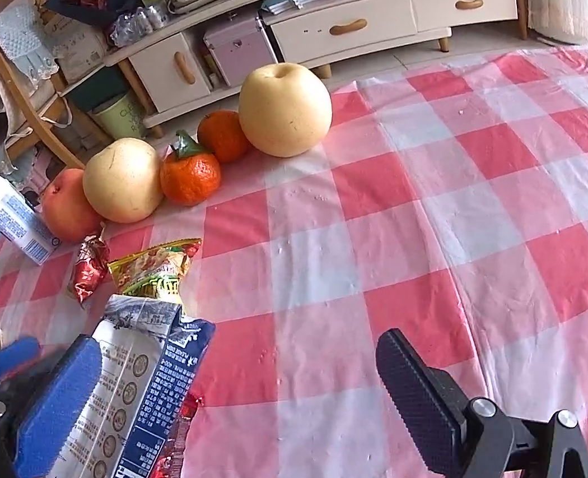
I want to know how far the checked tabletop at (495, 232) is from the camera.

Around 7.7 in

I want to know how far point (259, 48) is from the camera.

Around 43.7 in

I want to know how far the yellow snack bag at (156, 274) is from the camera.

Around 8.3 in

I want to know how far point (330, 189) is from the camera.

Around 10.3 in

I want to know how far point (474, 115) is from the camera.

Around 10.4 in

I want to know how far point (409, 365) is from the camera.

Around 3.6 in

